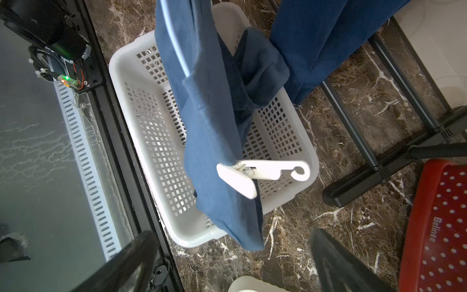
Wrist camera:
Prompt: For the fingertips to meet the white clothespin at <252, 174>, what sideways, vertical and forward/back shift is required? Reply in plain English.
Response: The white clothespin at <252, 174> is 1.4 cm right, 1.5 cm up and 3.8 cm forward.

